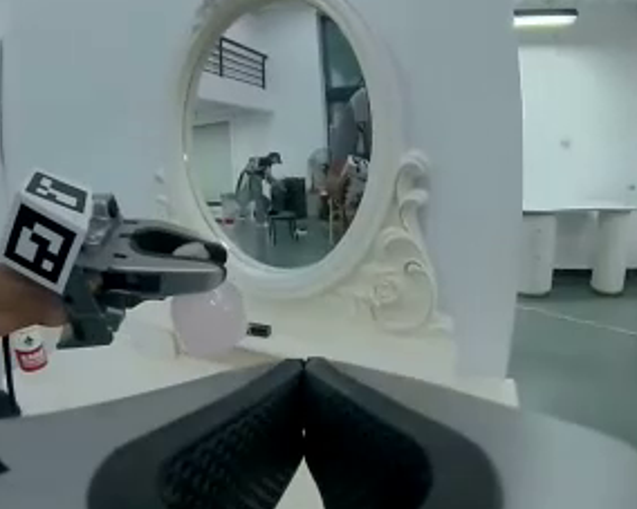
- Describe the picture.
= A gripper is held over a white dressing table with an ornate oval mirror that reflects a room with people in it, while another gripper's dark jaws show at the bottom edge.
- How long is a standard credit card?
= A standard credit card is about 85.6 mm long.
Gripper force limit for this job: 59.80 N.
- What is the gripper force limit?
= The gripper force limit is 59.80 N.
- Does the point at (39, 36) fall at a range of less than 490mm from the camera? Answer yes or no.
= No.
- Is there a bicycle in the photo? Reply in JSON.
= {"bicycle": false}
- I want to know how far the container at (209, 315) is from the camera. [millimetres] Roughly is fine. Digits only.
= 328
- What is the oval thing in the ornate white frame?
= It is a mirror.
